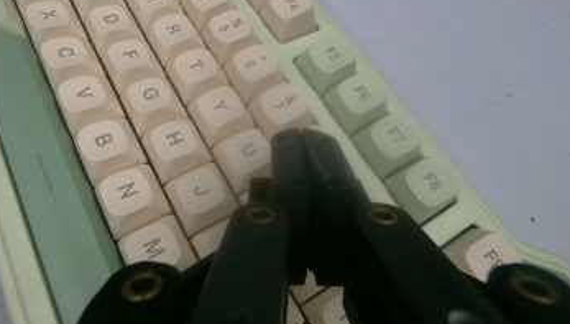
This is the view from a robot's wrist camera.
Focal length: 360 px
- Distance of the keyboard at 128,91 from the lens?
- 116 mm
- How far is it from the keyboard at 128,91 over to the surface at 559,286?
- 119 mm
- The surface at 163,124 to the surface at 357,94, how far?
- 67 mm
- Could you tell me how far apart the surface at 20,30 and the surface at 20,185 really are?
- 62 mm
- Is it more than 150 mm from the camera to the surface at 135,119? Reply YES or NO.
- NO
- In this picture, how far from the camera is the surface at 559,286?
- 60 mm
